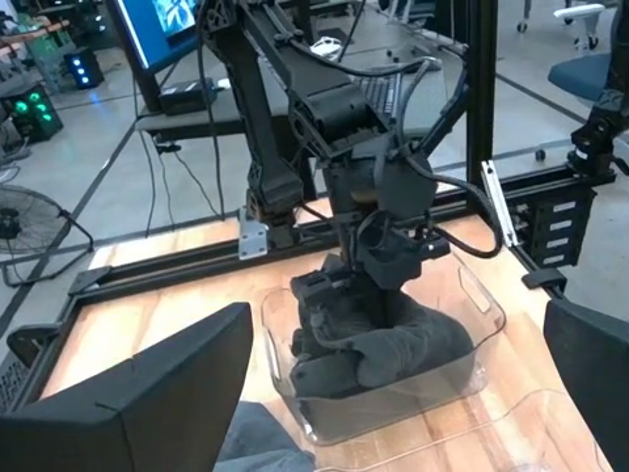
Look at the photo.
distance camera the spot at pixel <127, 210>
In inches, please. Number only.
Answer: 116.0
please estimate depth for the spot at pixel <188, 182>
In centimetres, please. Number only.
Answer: 313.8
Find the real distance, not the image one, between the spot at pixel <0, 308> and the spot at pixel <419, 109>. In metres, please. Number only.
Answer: 2.352
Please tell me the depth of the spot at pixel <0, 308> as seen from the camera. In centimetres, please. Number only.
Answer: 231.0
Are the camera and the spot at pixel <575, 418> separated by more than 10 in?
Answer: yes
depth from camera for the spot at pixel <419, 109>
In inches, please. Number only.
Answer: 42.1
